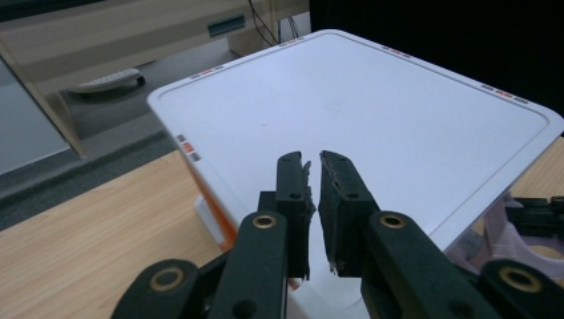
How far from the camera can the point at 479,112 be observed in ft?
0.739

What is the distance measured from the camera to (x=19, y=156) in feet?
3.920

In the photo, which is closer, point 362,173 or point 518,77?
point 362,173

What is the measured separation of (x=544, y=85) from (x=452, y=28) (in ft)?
1.021

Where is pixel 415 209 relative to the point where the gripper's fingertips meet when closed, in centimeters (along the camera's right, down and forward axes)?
(6.7, 2.1, 5.1)

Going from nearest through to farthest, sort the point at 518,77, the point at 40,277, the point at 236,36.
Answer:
the point at 40,277
the point at 518,77
the point at 236,36

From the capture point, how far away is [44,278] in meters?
0.322

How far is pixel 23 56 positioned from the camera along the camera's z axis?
40.76 inches

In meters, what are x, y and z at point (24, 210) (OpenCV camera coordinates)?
(-1.031, 0.204, 1.147)

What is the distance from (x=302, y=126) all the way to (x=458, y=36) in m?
0.973

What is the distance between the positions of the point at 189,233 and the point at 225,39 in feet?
6.853

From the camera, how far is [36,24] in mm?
1021

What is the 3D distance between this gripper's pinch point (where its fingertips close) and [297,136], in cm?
10.5

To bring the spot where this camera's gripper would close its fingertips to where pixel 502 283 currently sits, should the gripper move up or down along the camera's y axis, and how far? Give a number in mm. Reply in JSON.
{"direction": "down", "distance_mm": 16}

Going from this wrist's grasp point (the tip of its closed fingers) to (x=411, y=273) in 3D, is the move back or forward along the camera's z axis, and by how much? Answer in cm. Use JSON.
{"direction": "back", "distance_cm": 5.9}

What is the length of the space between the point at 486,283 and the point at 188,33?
1.575 m

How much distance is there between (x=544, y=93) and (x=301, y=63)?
0.895m

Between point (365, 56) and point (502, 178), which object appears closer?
point (502, 178)

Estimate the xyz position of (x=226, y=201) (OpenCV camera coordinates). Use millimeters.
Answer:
(-33, 25, 172)

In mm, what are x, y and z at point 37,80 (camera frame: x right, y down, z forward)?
(-934, -304, 1094)

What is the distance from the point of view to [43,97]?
1.143 m

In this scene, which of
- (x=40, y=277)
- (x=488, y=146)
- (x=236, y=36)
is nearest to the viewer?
(x=488, y=146)

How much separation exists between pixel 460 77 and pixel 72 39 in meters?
1.348

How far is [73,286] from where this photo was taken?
1.031 ft

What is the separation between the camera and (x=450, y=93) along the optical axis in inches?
9.65

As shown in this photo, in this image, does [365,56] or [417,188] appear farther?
[365,56]

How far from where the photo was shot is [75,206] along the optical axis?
0.395 metres
